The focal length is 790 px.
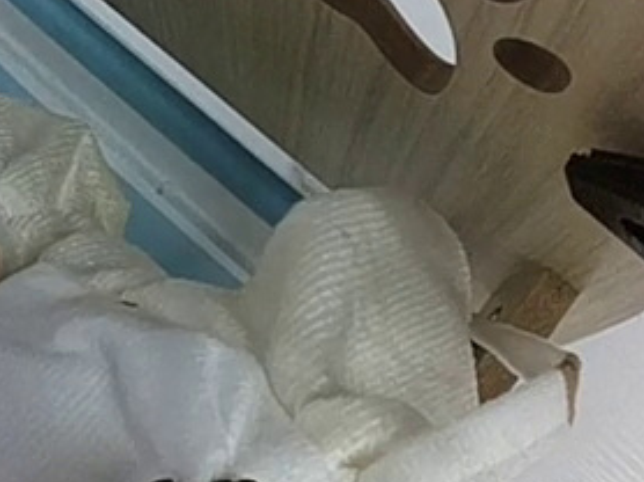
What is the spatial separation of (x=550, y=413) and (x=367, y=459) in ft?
0.128

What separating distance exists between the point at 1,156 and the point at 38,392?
9.5 centimetres

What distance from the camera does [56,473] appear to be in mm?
109

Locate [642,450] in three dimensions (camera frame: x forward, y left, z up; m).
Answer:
(0.341, -0.149, -0.100)

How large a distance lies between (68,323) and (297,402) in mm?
41

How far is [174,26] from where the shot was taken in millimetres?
244

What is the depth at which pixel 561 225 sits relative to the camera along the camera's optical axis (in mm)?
188

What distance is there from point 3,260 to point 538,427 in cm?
12.1

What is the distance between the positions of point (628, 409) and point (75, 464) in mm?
301

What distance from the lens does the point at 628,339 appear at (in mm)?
359

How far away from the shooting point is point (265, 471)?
10.2cm

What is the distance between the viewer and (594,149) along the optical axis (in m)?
0.154

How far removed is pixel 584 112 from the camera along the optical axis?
14.7cm

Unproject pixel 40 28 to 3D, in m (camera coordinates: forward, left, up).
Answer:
(0.261, 0.100, 0.074)

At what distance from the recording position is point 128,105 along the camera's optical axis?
0.257 metres

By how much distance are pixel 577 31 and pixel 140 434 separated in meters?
0.097

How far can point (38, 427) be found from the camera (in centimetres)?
11.3

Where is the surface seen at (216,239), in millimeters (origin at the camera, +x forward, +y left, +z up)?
(247, 33, 0)
